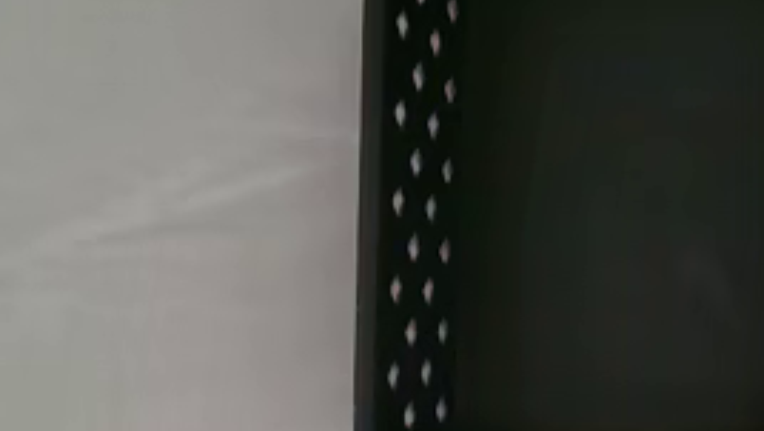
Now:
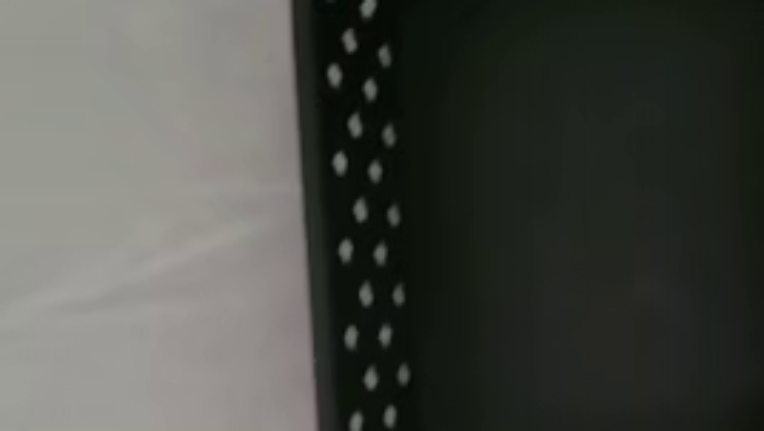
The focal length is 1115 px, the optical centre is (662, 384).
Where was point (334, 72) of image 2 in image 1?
[403, 22]
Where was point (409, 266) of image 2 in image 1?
[456, 224]
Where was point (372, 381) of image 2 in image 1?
[412, 335]
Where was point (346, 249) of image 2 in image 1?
[398, 201]
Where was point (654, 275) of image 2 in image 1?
[702, 255]
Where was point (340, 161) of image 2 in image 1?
[401, 111]
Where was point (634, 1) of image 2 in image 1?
out of view
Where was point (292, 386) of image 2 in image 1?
[327, 334]
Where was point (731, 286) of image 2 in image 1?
out of view
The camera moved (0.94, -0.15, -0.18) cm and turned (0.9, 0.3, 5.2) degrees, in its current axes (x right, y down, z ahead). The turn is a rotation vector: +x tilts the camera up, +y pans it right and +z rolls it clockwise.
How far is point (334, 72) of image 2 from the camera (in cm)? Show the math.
In image 1: (403, 22)
Lens distortion: small
Corrected for the turn = (403, 22) rotated by (-0.9, -0.3, -5.2) degrees = (367, 66)
Disparity in x = 367 - 334 = 33 px
Pixels from centre = 367 - 662 = -295 px
Depth = (focal length × move right - pixels from centre × move ahead) / disparity = (1115 × 0.94 - (-295) × (-0.18)) / 33 = (1048.1 - 53.1) / 33 = 995 / 33 = 30.2 cm
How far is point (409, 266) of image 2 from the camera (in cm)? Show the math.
In image 1: (456, 224)
Lens distortion: small
Corrected for the turn = (456, 224) rotated by (-0.9, -0.3, -5.2) degrees = (438, 261)
Disparity in x = 438 - 409 = 29 px
Pixels from centre = 438 - 662 = -224 px
Depth = (focal length × move right - pixels from centre × move ahead) / disparity = (1115 × 0.94 - (-224) × (-0.18)) / 29 = (1048.1 - 40.32) / 29 = 1007.78 / 29 = 34.8 cm
